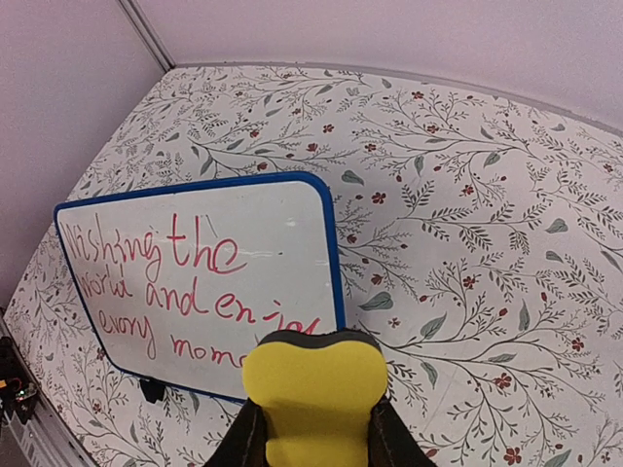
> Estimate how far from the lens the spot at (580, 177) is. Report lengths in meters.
Estimated at 0.324 m.
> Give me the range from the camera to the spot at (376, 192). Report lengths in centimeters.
Depth: 38.8 cm.
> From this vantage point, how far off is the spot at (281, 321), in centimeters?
Roughly 23.9 cm.
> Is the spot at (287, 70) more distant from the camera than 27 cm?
yes
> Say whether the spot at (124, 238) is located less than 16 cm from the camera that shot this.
no
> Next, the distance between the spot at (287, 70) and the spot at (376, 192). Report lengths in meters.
0.326 m
